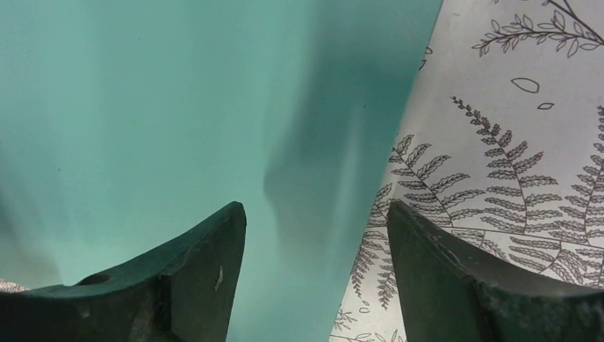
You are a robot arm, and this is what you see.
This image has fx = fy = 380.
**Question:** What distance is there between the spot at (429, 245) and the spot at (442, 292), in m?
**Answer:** 0.015 m

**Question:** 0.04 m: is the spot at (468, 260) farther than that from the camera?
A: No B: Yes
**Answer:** B

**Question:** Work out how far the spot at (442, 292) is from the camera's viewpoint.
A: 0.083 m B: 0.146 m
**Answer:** A

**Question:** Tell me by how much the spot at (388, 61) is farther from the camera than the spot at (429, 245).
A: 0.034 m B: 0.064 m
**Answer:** A

